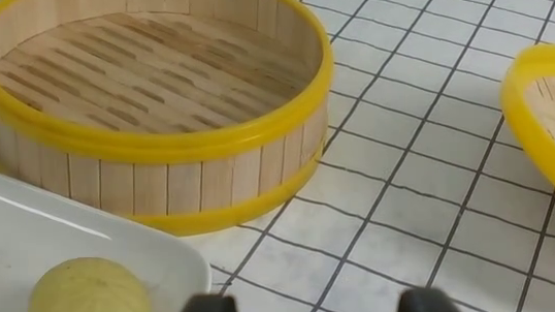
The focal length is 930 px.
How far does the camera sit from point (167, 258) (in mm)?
487

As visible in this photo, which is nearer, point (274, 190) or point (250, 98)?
point (274, 190)

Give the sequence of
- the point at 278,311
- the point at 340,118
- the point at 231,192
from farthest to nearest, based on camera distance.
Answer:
the point at 340,118, the point at 231,192, the point at 278,311

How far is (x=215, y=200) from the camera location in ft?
1.710

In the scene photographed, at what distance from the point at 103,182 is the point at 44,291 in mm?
93

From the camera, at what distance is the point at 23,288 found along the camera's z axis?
47.8 centimetres

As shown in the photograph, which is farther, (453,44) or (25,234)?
(453,44)

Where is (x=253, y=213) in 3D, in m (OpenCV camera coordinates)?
(-0.014, 0.033, 0.543)

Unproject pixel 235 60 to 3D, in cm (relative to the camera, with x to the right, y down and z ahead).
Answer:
(-2.9, -6.6, 64.0)

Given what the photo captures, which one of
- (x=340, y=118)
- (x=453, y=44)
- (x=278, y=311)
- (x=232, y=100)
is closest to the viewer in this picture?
(x=278, y=311)

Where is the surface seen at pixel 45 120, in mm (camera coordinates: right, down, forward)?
(-124, -19, 502)

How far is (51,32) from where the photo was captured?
646 millimetres

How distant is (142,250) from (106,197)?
0.040m

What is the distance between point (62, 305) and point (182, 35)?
288mm

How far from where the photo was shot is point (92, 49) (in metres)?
0.640

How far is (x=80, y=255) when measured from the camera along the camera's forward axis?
49.7 centimetres

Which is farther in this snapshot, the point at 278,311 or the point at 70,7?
the point at 70,7

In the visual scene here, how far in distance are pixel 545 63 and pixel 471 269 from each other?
0.489 ft

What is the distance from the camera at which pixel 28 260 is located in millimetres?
495

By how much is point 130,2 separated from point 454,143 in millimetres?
251

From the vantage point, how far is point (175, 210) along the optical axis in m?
0.518

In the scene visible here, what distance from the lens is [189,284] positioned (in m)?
0.471

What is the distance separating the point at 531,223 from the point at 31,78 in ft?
1.070
